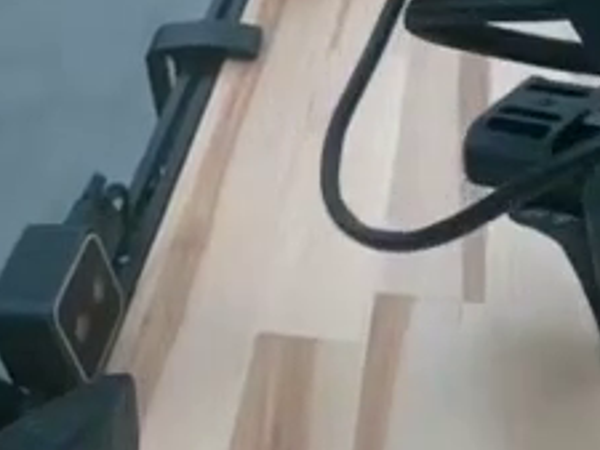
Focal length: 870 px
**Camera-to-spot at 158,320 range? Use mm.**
341 mm

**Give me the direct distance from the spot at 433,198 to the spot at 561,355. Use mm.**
97 mm

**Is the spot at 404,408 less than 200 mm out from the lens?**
no

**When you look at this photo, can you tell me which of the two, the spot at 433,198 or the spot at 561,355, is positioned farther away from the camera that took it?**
the spot at 433,198

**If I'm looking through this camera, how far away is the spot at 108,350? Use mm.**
320 mm

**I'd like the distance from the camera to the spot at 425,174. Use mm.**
397 mm

